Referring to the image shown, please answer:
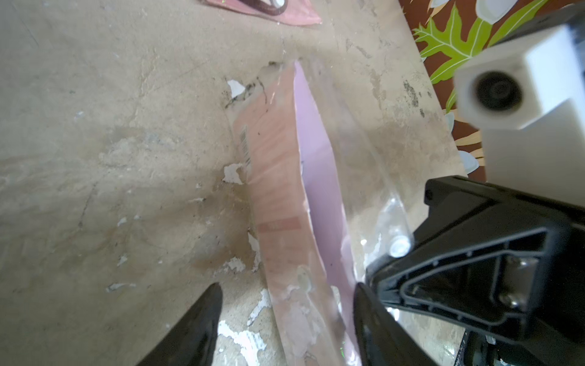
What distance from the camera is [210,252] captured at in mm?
140

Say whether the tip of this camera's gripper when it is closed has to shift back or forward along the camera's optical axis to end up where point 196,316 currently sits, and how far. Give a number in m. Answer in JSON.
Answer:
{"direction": "back", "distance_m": 0.023}

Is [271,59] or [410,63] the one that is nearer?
[271,59]

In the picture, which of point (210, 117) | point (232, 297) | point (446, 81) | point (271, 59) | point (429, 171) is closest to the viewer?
point (232, 297)

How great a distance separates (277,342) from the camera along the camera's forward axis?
0.15 meters

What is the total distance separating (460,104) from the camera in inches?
4.26

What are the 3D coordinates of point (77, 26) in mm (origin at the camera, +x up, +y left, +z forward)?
(90, 133, 128)

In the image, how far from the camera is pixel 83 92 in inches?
4.79

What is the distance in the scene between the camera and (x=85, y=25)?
0.428 ft

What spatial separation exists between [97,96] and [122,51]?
3.7 centimetres

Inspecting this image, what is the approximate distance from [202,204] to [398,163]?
0.29 m

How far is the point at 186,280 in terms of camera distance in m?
0.13

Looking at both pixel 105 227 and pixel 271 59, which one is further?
pixel 271 59

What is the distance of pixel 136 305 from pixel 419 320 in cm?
30.2

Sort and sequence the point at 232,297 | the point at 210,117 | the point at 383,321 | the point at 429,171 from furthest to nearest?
1. the point at 429,171
2. the point at 210,117
3. the point at 232,297
4. the point at 383,321

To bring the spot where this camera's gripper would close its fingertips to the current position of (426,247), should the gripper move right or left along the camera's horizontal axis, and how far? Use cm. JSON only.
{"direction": "right", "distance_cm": 6.9}

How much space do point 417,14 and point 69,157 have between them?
2.575 feet

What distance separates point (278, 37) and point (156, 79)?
0.476 ft

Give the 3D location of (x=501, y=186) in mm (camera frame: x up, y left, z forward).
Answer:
(-4, -131, 126)

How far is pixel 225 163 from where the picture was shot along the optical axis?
0.528 feet

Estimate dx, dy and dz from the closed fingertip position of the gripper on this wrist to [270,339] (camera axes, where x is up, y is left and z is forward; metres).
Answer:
(-0.058, 0.015, 0.054)

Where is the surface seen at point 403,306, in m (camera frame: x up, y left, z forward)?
(-0.061, -0.058, 0.106)

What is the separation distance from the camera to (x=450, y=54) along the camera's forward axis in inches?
21.08

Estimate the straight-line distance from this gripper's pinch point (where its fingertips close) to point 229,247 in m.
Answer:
0.07

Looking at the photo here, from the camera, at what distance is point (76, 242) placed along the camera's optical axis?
10.6 centimetres

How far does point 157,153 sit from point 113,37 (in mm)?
80

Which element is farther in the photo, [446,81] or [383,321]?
[446,81]
